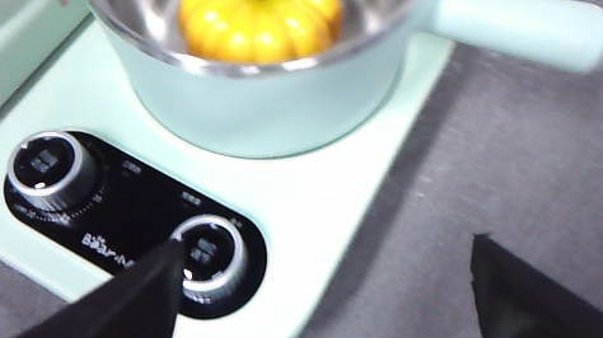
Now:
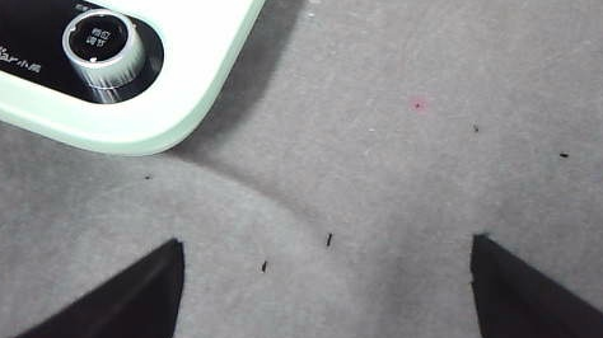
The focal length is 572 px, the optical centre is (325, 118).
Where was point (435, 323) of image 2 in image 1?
out of view
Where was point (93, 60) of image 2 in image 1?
[195, 280]
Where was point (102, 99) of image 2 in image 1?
[197, 315]
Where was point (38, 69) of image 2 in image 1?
hidden
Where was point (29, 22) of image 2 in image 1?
[133, 209]
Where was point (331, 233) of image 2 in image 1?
out of view
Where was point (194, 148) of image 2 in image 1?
out of view
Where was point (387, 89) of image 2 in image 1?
hidden
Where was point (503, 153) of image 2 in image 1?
out of view
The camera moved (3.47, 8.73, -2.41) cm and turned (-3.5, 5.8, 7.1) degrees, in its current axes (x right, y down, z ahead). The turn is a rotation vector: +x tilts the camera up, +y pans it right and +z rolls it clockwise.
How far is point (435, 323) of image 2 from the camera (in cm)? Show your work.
In image 1: out of view, so can't triangulate
Estimated depth ~ 29.7 cm
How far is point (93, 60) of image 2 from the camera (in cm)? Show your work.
In image 1: (195, 280)
Lens distortion: small
With the camera's turn undone = (195, 280) rotated by (3.5, -5.8, -7.1) degrees = (155, 265)
Shift in y = 265 - 60 = 205 px
Pixels from centre = 265 - 118 = 147 px
Depth = (focal length * move down - pixels from centre * move ahead) / shift = (572 * 8.73 - 147 * (-2.41)) / 205 = (4993.56 - (-354.27)) / 205 = 5347.83 / 205 = 26.1 cm
